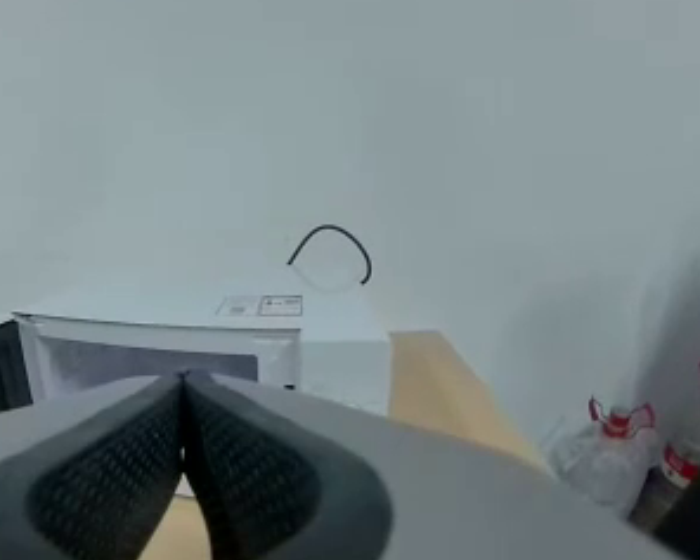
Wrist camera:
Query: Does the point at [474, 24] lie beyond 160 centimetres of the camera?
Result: no
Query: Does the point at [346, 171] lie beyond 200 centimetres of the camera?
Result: no
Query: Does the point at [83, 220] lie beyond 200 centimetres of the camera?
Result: no
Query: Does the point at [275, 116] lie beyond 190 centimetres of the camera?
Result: no
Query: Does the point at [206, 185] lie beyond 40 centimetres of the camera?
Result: yes
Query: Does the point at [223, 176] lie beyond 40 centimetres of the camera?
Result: yes
